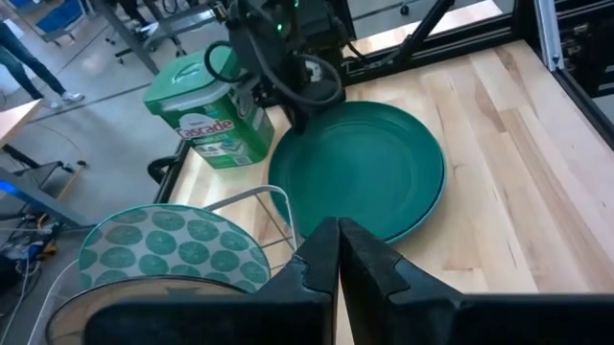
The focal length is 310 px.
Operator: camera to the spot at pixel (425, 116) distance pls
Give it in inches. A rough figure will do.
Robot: Around 21 inches.
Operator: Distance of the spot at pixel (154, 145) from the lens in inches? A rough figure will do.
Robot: Around 98 inches.
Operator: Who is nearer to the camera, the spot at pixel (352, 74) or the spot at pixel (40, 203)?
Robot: The spot at pixel (352, 74).
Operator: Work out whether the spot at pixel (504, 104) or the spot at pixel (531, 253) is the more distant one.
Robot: The spot at pixel (504, 104).
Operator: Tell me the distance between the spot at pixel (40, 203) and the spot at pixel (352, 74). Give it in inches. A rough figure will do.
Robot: Around 83 inches.
